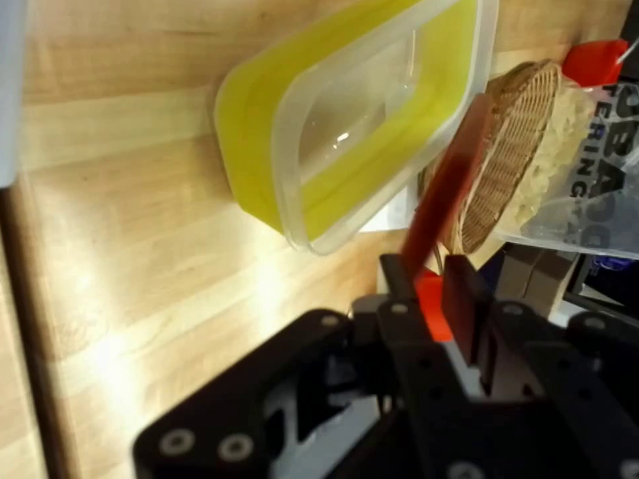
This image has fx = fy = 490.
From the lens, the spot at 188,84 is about 10.0 inches away.
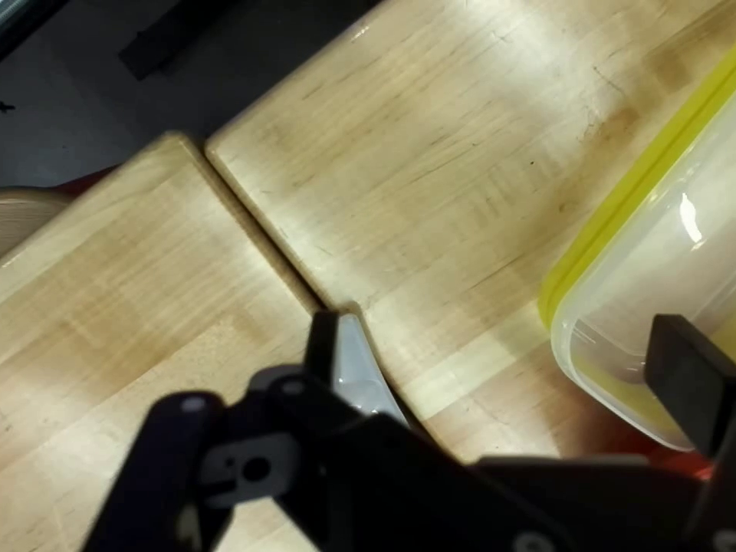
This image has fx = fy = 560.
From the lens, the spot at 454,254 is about 12.4 inches away.
